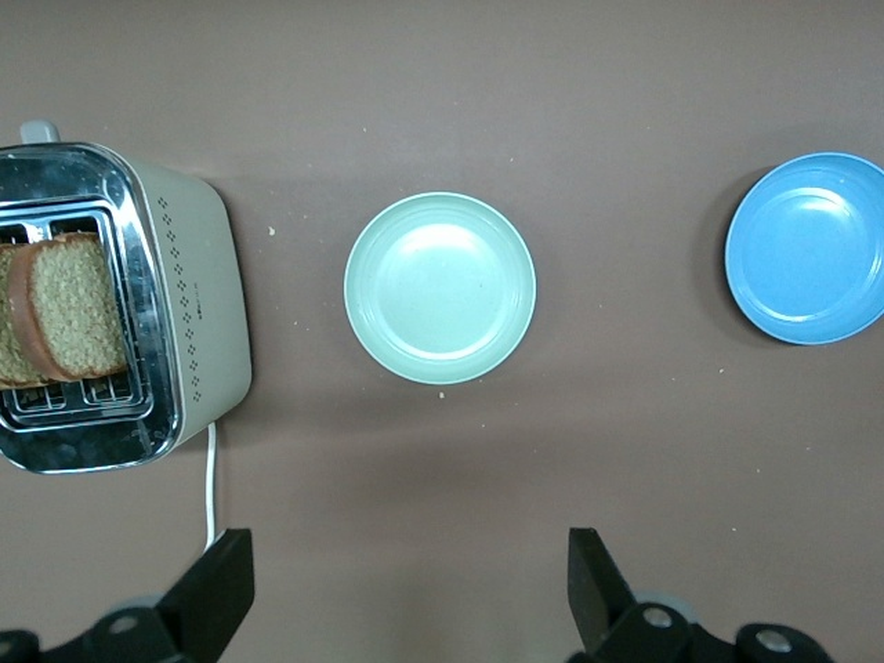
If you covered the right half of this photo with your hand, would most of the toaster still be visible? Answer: Yes
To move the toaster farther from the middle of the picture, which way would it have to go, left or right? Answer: Left
